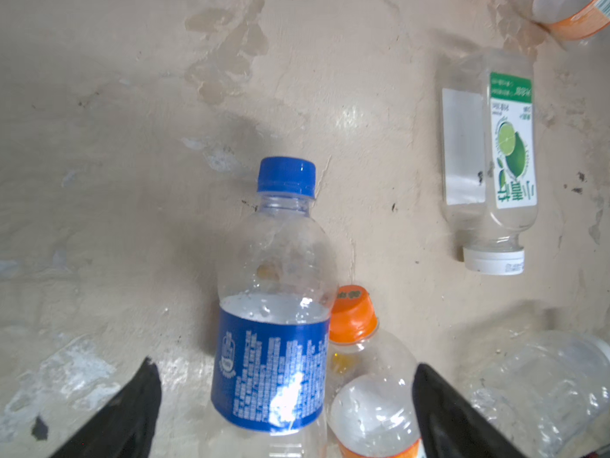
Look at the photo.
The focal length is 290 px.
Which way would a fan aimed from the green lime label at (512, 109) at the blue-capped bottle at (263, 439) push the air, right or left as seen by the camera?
left
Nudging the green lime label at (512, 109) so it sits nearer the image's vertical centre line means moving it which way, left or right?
left
